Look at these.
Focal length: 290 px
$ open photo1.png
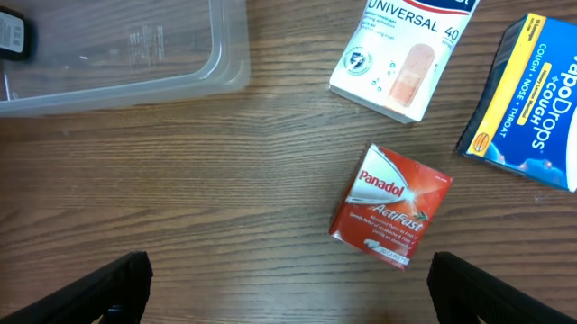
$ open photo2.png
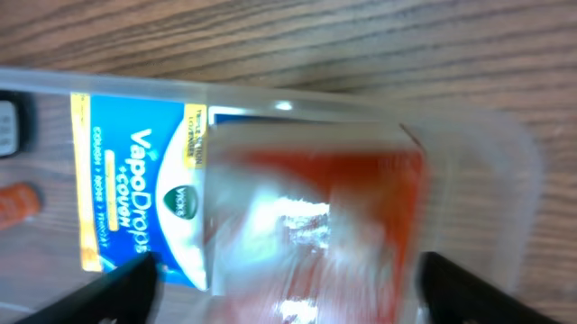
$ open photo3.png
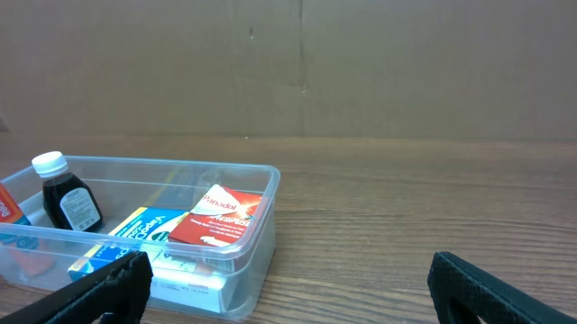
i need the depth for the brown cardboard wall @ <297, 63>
Approx. 584mm.

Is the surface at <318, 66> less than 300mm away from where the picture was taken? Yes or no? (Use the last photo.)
No.

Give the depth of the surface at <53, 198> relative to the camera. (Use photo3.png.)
Approx. 349mm.

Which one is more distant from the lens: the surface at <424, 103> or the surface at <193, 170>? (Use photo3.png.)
The surface at <424, 103>.

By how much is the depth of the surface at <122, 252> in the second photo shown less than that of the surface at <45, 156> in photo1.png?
170mm.

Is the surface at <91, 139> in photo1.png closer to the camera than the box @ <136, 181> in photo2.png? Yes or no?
No.

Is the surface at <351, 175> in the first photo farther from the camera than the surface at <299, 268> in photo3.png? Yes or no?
No.

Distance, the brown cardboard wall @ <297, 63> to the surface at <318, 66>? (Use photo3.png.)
Approx. 42mm.

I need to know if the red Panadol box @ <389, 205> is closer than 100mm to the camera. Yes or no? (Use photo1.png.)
No.

